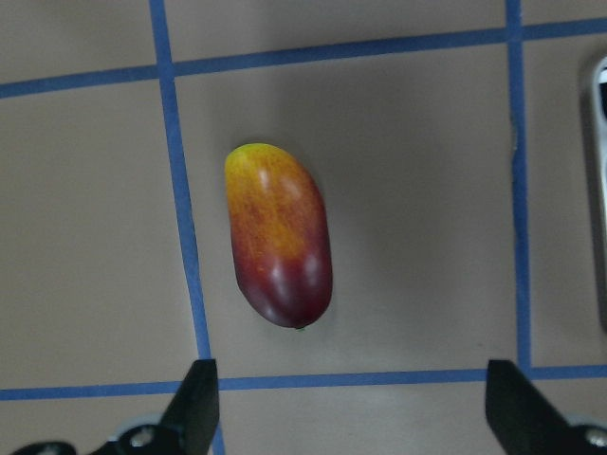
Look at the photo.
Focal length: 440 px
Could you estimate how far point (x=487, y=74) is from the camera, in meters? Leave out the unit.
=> 0.297
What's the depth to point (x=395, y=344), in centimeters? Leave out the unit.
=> 33.9
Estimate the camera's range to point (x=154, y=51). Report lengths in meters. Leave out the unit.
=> 0.305
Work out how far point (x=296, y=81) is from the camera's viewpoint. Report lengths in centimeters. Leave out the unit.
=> 30.5
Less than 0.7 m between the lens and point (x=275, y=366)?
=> yes
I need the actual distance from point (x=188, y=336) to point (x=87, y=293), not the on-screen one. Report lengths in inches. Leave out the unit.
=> 3.3
